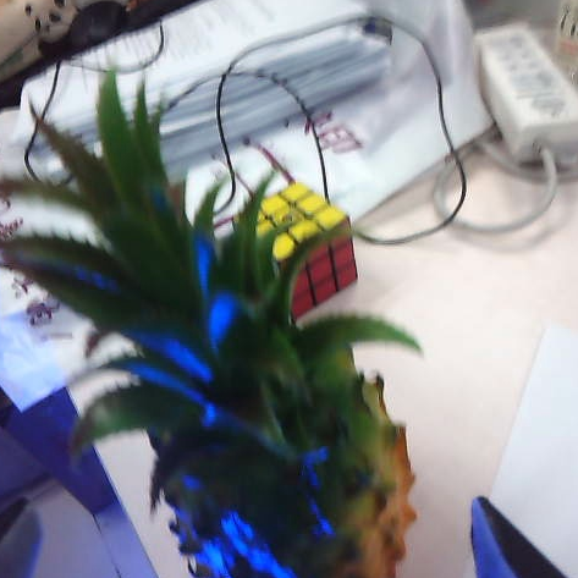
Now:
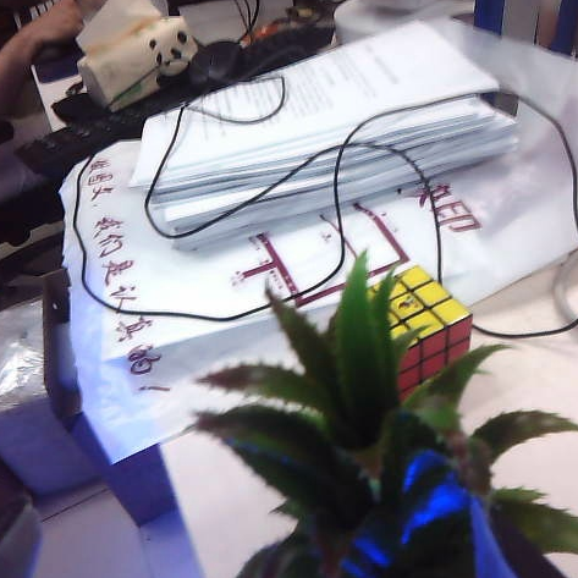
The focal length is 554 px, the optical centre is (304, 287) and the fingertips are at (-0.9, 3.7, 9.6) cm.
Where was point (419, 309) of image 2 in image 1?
[300, 220]
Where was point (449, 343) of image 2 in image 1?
[332, 249]
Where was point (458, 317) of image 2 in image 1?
[336, 221]
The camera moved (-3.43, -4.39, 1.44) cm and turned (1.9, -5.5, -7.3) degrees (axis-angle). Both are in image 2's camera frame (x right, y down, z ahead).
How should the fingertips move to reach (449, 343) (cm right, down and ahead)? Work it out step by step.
Same point in image 1: (332, 249)
Lens distortion: small
With the camera's turn undone = (332, 249) rotated by (-1.9, 5.5, 7.3) degrees = (389, 274)
Shift in y = 274 − 343 = -69 px
Pixels from centre = 274 − 287 = -13 px
Depth = (focal length × move down − pixels from centre × move ahead) / shift = (554 × (-4.39) − (-13) × 1.44) / (-69) = (-2432.06 − (-18.72)) / (-69) = -2413.34 / (-69) = 35.0 cm
Right of the camera = (x − centre x) × depth / focal length = (449 − 304) × 35.0 / 554 = 9.2 cm
Down from the camera = (y − centre y) × depth / focal length = (343 − 287) × 35.0 / 554 = 3.5 cm
Offset = (right, down, depth) − fingertips = (9.2, 3.5, 35.0) − (-0.9, 3.7, 9.6) = (10.1, -0.2, 25.4) cm
Would the fingertips close on that exact spot? no
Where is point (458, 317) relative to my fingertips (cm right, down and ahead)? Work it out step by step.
Same point in image 1: (336, 221)
Lens distortion: small
With the camera's turn undone = (336, 221) rotated by (-1.9, 5.5, 7.3) degrees = (397, 247)
Shift in y = 247 − 317 = -70 px
Pixels from centre = 247 − 287 = -40 px
Depth = (focal length × move down − pixels from centre × move ahead) / shift = (554 × (-4.39) − (-40) × 1.44) / (-70) = (-2432.06 − (-57.6)) / (-70) = -2374.46 / (-70) = 33.9 cm
Right of the camera = (x − centre x) × depth / focal length = (458 − 304) × 33.9 / 554 = 9.4 cm
Down from the camera = (y − centre y) × depth / focal length = (317 − 287) × 33.9 / 554 = 1.8 cm
Offset = (right, down, depth) − fingertips = (9.4, 1.8, 33.9) − (-0.9, 3.7, 9.6) = (10.3, -1.9, 24.3) cm
Would the fingertips close on that exact spot? no
